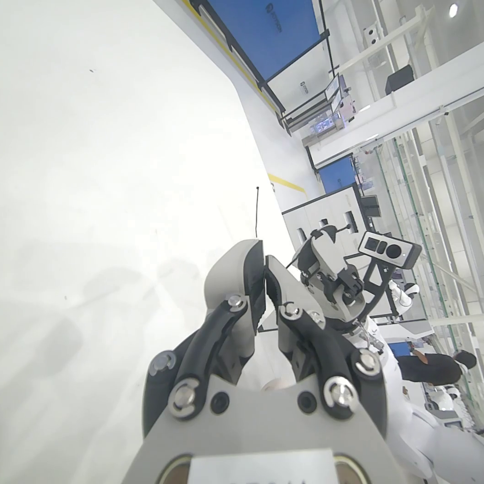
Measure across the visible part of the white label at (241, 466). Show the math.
Real size ≈ 3.2 cm
Edge pixels: (190, 466), (334, 466)
Size in pixels = 334 - 190 = 144 px
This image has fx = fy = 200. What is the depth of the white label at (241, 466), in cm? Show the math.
Depth = focal length · real size / size in pixels = 200 · 3.2 / 144 = 4.4 cm
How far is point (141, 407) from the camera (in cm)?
17.2
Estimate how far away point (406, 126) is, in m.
2.508
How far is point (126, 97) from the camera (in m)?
0.236
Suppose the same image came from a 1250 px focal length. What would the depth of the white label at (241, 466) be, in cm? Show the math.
Depth = focal length · real size / size in pixels = 1250 · 3.2 / 144 = 27.8 cm
